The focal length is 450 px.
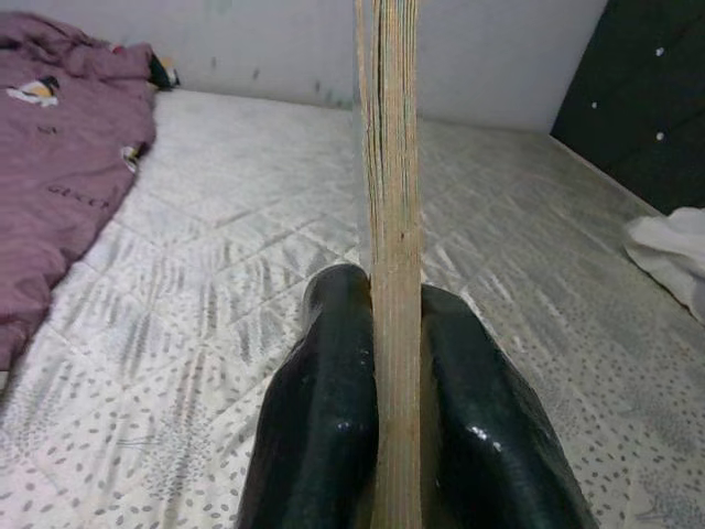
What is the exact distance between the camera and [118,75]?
1116mm

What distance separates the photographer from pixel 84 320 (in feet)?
1.794

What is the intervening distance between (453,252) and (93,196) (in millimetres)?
628

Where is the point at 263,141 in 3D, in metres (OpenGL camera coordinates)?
(-0.225, 0.298, -1.087)

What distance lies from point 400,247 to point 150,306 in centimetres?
58.1

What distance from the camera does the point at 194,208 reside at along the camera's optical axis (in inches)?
31.18

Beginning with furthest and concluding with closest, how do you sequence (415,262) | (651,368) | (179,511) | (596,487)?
(651,368), (596,487), (179,511), (415,262)

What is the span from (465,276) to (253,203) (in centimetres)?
40.9

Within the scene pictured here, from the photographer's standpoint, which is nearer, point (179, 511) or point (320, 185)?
point (179, 511)

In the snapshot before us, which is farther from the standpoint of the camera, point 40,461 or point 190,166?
point 190,166

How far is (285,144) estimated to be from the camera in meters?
1.092

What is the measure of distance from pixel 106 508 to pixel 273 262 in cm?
39.5

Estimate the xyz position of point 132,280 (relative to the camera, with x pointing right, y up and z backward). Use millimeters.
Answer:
(-310, -22, -618)

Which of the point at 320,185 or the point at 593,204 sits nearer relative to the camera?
the point at 320,185

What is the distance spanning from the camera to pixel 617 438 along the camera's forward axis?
1.796ft

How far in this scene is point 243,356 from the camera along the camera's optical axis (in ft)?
1.784

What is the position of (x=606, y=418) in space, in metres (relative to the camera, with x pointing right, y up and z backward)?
(0.319, -0.196, -0.569)

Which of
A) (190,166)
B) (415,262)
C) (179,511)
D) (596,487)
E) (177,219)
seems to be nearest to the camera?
(415,262)

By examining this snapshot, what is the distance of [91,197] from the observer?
0.737 meters

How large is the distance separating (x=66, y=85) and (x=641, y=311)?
4.245 ft

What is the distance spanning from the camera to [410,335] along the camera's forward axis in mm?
73

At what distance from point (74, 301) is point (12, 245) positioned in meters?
0.128

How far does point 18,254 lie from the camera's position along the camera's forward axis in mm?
583
